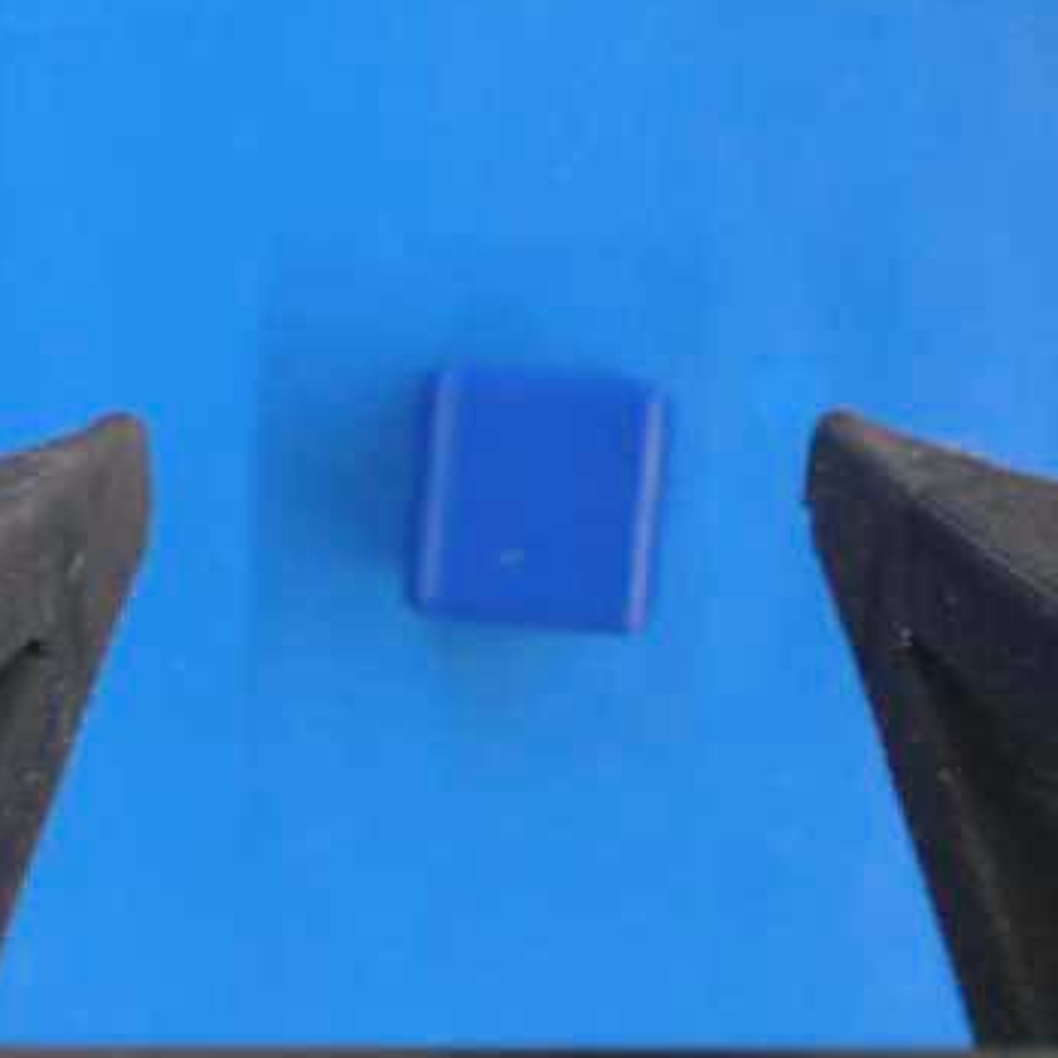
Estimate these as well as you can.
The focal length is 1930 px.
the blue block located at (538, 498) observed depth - 30.9 centimeters
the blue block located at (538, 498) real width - 3.9 centimeters
